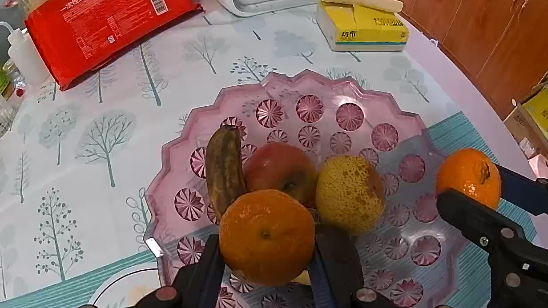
To pick up the small orange at column 267, row 230, how wide is it across (inches)?
Answer:
1.5 inches
Tell me the distance between the red package at column 118, row 4 and the red fruit at column 276, row 166. [inches]
Answer:
15.0 inches
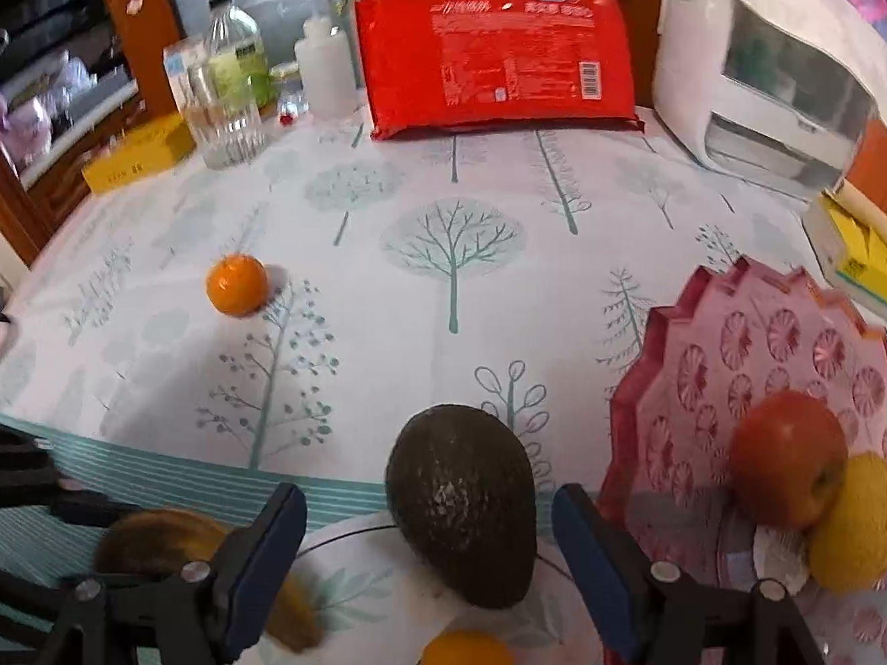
To pick up the dark avocado, how wide is it across (inches)?
Answer:
2.1 inches
Tell me the distance between the dark avocado at column 459, row 473 and the yellow box at column 159, row 145. [inches]
Answer:
20.8 inches
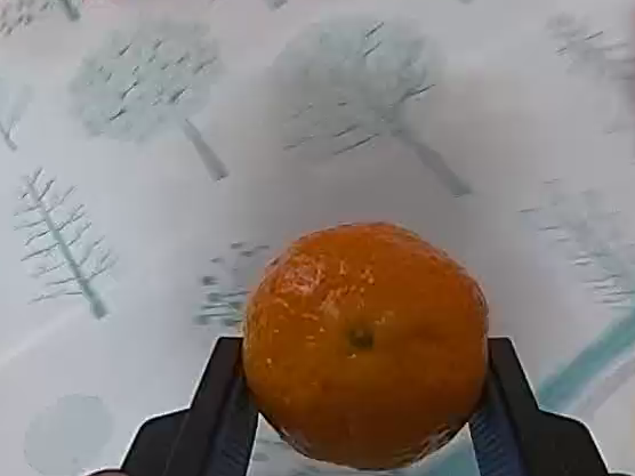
To pick up the orange at column 366, row 328, how wide is it across (inches)?
Answer:
1.5 inches
